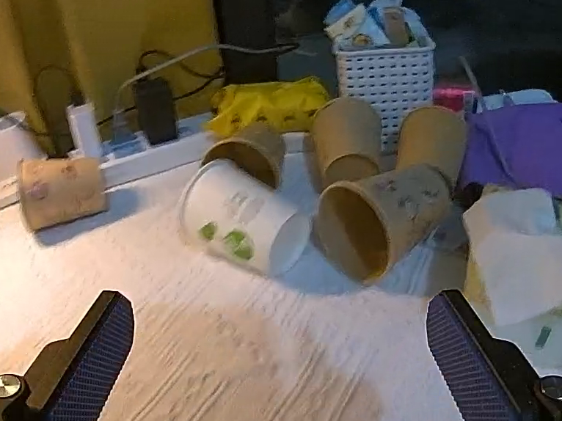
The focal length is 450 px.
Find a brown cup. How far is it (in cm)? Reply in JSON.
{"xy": [255, 150], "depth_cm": 38.8}
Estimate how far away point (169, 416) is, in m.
0.232
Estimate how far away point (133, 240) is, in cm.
38.6
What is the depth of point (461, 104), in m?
0.449
